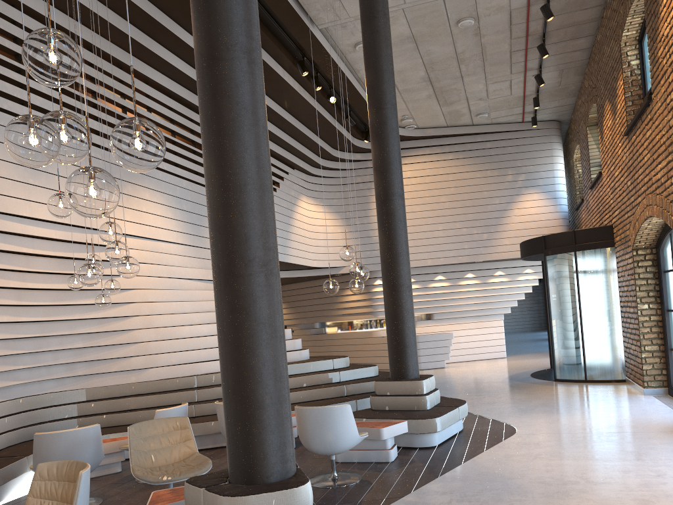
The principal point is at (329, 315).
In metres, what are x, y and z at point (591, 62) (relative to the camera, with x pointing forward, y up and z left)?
(11.03, 4.82, -4.98)

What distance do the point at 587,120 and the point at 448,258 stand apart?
4.55 metres

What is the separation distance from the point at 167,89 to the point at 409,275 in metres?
4.79

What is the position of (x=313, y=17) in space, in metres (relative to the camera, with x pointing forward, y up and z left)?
(8.57, 4.40, 0.24)

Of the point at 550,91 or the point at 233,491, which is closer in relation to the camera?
the point at 233,491

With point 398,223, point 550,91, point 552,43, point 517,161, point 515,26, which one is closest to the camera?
point 398,223

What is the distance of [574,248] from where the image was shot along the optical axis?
414 inches

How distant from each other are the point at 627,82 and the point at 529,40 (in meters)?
2.50

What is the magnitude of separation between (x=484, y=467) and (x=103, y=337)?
16.4ft

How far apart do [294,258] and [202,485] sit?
416 inches

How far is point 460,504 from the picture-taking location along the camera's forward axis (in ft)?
15.0

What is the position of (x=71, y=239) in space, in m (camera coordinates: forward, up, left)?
(6.77, 0.88, 3.01)

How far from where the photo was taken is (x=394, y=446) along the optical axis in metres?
6.20

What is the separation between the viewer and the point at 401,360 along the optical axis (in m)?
7.28

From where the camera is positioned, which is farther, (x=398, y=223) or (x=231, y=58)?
(x=398, y=223)

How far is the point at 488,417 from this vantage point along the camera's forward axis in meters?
8.00

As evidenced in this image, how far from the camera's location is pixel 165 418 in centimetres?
537

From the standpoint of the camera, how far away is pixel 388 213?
7.29 m

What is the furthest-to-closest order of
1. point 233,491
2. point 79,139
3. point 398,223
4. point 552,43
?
point 552,43, point 398,223, point 233,491, point 79,139

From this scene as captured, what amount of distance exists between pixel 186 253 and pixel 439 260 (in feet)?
25.9

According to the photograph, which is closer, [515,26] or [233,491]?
[233,491]

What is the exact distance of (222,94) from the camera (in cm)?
308

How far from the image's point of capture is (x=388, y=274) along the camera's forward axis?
7.32 meters
